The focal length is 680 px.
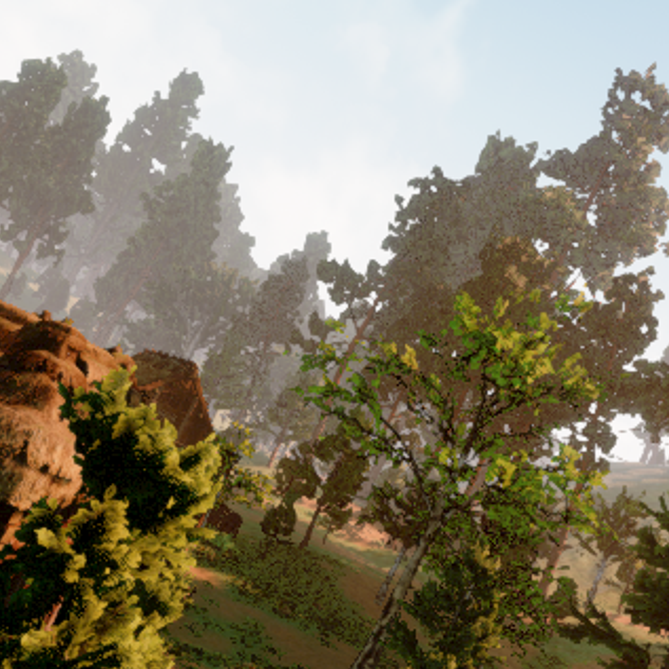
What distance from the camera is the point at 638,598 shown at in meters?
26.6

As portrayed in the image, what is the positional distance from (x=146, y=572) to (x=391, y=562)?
5030cm

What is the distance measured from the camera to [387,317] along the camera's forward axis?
234ft

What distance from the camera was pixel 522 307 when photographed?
192 feet

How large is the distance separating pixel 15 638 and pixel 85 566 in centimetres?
55

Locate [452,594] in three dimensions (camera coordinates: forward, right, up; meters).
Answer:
(16.86, 3.15, -6.89)

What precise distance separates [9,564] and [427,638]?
103ft

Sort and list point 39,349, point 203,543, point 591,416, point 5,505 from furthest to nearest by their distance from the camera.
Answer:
1. point 591,416
2. point 203,543
3. point 39,349
4. point 5,505

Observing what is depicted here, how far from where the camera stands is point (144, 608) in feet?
34.5

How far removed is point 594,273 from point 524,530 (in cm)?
5848

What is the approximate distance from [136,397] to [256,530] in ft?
80.9

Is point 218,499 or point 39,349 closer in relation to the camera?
point 39,349

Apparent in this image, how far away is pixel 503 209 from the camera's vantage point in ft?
240

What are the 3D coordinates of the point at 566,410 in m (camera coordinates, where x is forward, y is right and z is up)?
(56.83, 20.48, -6.83)

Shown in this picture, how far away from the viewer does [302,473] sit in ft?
127

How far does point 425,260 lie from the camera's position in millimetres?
67908

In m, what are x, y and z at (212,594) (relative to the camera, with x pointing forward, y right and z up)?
(24.28, -4.37, -9.59)

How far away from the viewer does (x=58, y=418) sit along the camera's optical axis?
47.9 feet

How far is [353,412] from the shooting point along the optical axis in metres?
40.1

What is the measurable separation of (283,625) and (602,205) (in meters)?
69.8

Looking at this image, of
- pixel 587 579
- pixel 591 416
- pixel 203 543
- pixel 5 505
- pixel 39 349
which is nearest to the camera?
pixel 5 505

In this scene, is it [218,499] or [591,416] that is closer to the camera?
[218,499]
